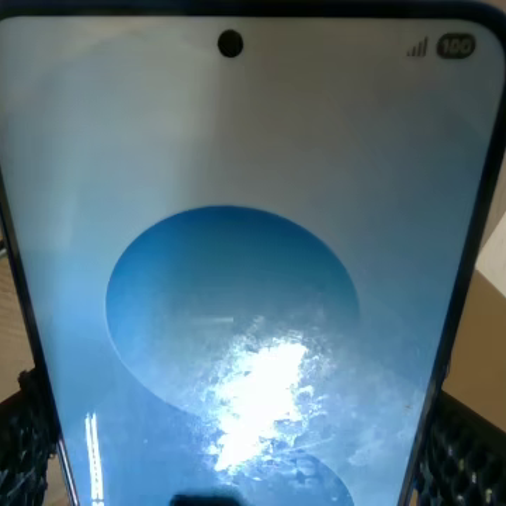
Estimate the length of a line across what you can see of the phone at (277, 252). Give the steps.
True size ~ 7.5 cm
Opposite edges: (10, 252), (475, 252)
Size in pixels = 475 - 10 = 465 px
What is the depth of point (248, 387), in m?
0.086
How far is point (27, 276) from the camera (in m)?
0.077
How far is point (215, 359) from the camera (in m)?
0.083
